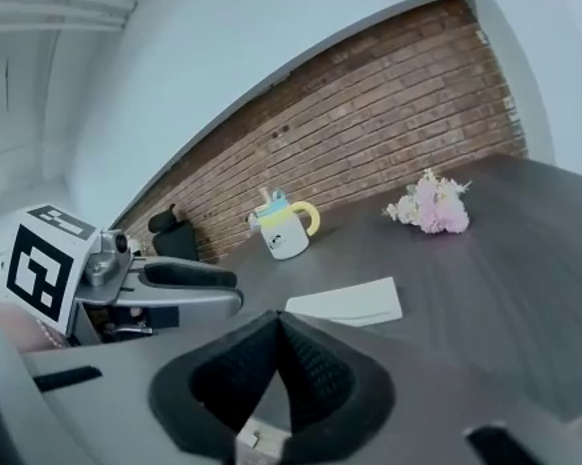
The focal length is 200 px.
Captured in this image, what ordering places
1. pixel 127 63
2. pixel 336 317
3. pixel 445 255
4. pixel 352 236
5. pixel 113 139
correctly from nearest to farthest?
pixel 336 317, pixel 445 255, pixel 352 236, pixel 127 63, pixel 113 139

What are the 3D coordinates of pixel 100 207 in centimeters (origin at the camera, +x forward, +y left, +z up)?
(205.5, 257.7, 29.4)

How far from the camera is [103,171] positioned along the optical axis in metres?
1.669

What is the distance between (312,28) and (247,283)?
0.996 meters

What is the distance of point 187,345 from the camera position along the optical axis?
63mm

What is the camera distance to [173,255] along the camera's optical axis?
1.426 metres

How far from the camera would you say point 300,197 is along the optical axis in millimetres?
1075

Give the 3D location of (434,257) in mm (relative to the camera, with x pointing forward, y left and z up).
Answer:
(297, -237, -45)

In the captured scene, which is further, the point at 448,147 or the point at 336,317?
the point at 448,147

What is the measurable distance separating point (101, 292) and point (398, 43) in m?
1.142

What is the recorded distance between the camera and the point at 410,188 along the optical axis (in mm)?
380

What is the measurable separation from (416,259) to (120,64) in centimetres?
225.5

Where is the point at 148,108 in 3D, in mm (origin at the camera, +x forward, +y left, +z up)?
(1071, 1008, 868)

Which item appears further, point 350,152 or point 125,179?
point 125,179

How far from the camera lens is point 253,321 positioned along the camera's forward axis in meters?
0.095

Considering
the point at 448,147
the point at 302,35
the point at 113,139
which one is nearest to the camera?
the point at 302,35

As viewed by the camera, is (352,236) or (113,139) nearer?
(352,236)

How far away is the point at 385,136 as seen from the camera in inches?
31.25

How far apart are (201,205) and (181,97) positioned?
754mm

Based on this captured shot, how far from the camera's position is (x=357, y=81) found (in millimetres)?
734

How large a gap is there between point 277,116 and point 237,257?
2.386ft

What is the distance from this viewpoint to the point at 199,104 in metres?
0.925

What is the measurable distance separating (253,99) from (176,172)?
0.847m
